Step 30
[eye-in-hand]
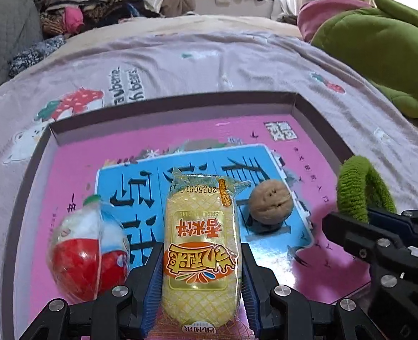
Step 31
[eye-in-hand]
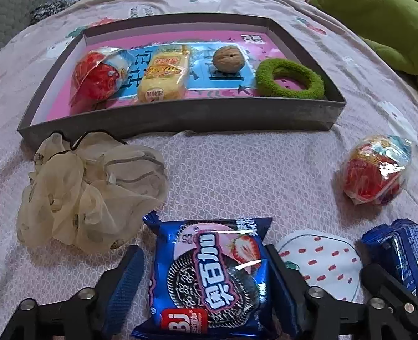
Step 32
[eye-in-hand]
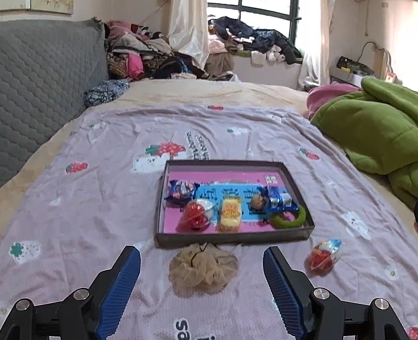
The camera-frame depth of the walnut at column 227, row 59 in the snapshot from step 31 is 20.4 cm.
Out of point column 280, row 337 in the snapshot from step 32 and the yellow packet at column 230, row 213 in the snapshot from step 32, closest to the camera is point column 280, row 337 in the snapshot from step 32.
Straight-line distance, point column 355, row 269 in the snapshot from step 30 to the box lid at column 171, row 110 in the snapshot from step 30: 23.0 cm.
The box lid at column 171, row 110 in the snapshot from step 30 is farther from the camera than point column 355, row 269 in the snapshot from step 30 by 10.2 cm.
